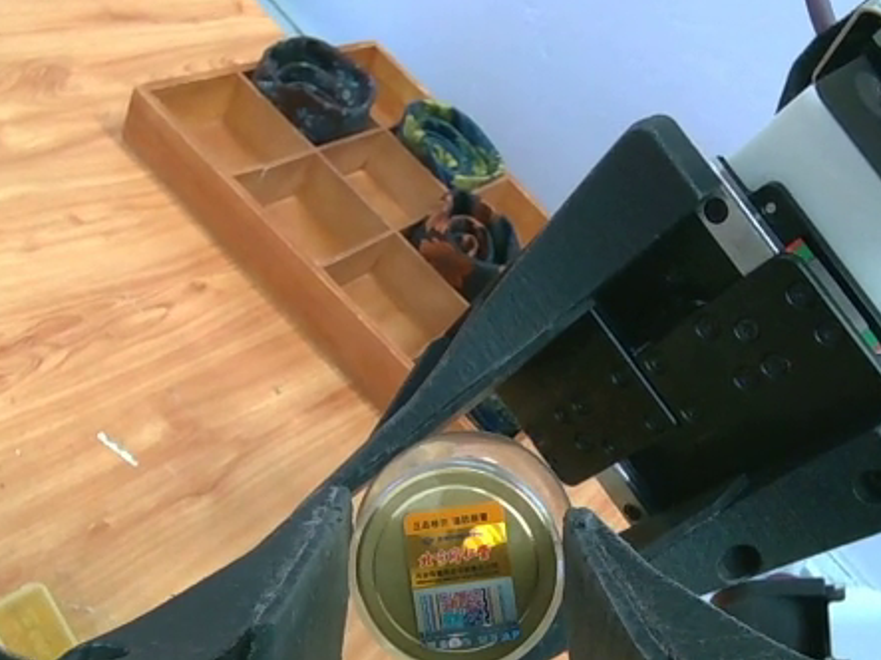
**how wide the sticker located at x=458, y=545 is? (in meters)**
0.018

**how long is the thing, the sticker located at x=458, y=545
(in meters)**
0.026

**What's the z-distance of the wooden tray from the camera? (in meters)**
0.582

